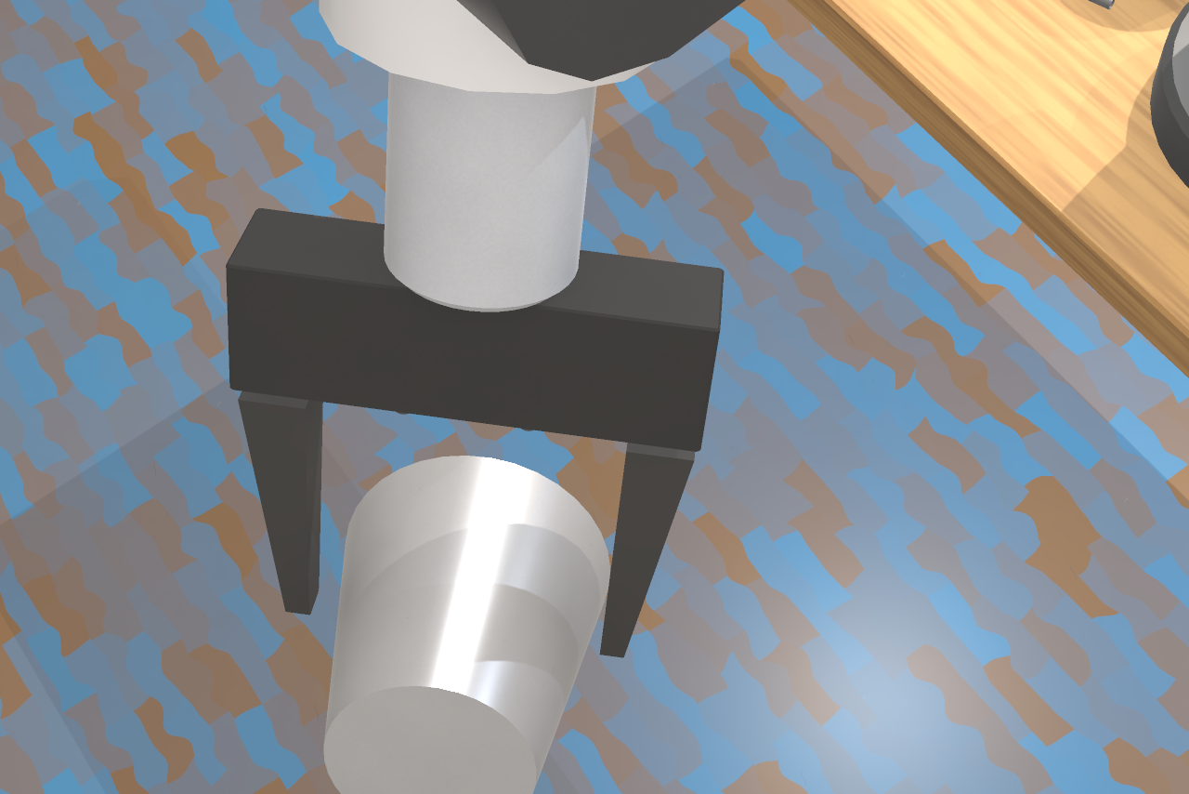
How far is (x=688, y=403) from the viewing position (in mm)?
449

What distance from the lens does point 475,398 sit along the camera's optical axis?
0.454 m

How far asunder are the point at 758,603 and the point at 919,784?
0.223m

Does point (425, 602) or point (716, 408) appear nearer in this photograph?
point (425, 602)

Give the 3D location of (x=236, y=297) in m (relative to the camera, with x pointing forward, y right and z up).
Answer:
(0.444, -0.093, 0.026)

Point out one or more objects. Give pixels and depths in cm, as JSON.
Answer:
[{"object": "cup", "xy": [459, 628], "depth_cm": 49.1}]

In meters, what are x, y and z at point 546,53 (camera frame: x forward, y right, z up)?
(0.357, -0.010, 0.071)

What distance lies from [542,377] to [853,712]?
3.913 ft

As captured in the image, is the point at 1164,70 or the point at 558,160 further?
the point at 1164,70

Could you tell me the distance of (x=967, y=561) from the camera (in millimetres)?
1635

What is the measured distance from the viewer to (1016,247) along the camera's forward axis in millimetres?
1793

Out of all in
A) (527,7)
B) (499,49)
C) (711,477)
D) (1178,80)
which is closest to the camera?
(527,7)

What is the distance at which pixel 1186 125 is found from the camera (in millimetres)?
769

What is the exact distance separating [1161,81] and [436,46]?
0.512 m

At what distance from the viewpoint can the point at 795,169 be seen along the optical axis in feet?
6.118

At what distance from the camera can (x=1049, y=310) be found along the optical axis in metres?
1.755

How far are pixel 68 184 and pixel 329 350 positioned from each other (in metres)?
1.604

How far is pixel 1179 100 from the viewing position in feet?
2.538
